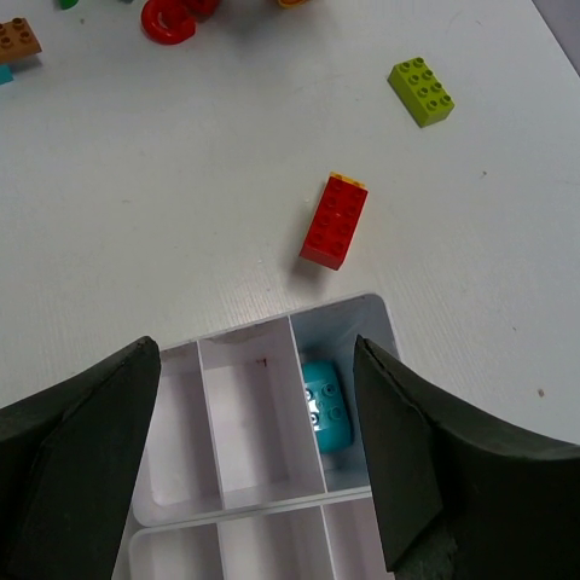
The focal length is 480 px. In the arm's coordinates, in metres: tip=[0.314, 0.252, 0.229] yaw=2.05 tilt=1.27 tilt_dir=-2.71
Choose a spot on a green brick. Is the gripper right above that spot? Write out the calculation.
Green brick: pixel (413, 81)
Spot straight below the gripper: (222, 424)
Gap right in the image: about 0.162 m
Gap up in the image: about 0.316 m
Image right, in the arm's axes = (cos(yaw), sin(yaw)) = (cos(2.05), sin(2.05)) = (-0.461, 0.887)
Image up, in the arm's axes = (-sin(yaw), cos(yaw)) = (-0.887, -0.461)
Move = gap right * image right + gap up * image up = 0.162 * (-0.461, 0.887) + 0.316 * (-0.887, -0.461) = (-0.355, -0.002) m
New position = tip + move = (0.314, 0.252) + (-0.355, -0.002) = (-0.041, 0.250) m
Length of the move = sqrt((-0.355)^2 + (-0.002)^2) = 0.355 m
Lined up (within 0.02 m)? 0.355 >= 0.02, so no
